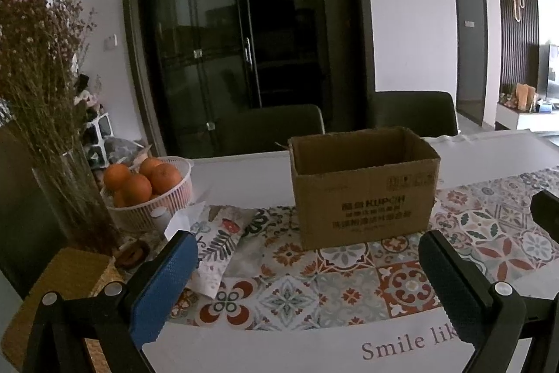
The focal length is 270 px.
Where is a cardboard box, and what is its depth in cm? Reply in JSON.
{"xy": [365, 185], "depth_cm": 38.5}
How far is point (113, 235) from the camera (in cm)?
42.0
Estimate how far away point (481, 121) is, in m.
2.788
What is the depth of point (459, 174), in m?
0.598
